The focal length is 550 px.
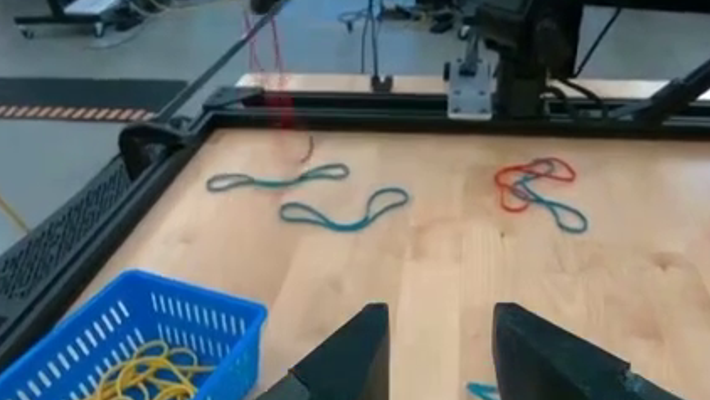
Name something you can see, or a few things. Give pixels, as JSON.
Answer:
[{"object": "thin red strand", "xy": [266, 56]}]

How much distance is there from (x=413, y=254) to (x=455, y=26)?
360.3 cm

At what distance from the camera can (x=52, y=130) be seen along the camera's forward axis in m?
2.759

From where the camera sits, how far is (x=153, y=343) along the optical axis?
0.374 metres

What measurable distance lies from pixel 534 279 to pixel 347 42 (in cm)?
328.2

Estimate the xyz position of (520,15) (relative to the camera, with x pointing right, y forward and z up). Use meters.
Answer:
(0.162, 0.534, 0.179)

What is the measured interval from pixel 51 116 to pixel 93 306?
2.935 metres

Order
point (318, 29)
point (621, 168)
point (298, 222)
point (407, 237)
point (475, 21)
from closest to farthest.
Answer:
point (407, 237) < point (298, 222) < point (621, 168) < point (475, 21) < point (318, 29)

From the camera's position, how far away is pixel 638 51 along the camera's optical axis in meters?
3.078

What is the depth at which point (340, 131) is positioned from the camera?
654mm

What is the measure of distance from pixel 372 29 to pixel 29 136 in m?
1.985

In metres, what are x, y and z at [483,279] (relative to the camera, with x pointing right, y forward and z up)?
(0.102, 0.420, -0.063)

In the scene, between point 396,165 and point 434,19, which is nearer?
point 396,165

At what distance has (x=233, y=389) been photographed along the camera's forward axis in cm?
31.5

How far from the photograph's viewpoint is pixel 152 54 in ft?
11.875

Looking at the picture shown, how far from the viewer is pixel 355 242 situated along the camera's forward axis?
1.550 feet

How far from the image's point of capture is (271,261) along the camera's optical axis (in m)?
0.460

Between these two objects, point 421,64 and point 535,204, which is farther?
point 421,64
